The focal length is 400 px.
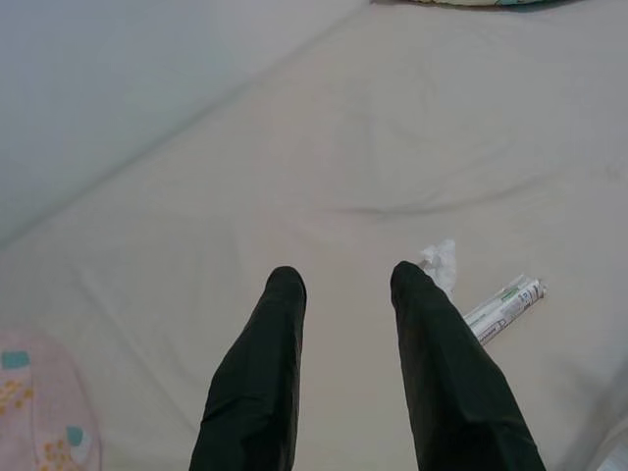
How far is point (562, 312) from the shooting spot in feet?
1.32

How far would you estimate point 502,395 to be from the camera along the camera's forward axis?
0.06 metres

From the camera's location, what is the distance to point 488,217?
0.50 m

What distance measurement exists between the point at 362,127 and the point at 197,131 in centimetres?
35.9

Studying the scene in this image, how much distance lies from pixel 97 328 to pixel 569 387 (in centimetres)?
56.7

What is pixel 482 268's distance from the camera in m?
0.46

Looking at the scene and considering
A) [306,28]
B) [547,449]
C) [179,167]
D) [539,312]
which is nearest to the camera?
[547,449]

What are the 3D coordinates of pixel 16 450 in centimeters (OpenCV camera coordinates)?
(-28.3, 20.5, 37.9)

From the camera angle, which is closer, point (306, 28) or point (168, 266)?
point (168, 266)

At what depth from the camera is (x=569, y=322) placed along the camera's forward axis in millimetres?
395

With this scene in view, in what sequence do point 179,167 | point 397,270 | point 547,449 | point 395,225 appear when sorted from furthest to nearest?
1. point 179,167
2. point 395,225
3. point 547,449
4. point 397,270

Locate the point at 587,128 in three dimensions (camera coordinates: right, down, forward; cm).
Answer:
(38.1, -14.9, 55.5)

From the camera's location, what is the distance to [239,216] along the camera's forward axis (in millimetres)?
627

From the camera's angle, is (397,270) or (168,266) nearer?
(397,270)

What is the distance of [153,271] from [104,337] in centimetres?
11.1

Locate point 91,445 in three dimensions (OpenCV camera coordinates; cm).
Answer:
(-24.5, 23.3, 43.7)

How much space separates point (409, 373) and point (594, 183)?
21.11 inches

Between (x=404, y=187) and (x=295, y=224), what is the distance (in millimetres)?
165

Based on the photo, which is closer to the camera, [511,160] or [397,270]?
[397,270]

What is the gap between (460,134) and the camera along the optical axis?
61.7 cm

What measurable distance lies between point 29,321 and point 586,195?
0.79 metres

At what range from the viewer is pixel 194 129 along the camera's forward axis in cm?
85.3

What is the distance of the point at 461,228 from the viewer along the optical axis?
19.74 inches
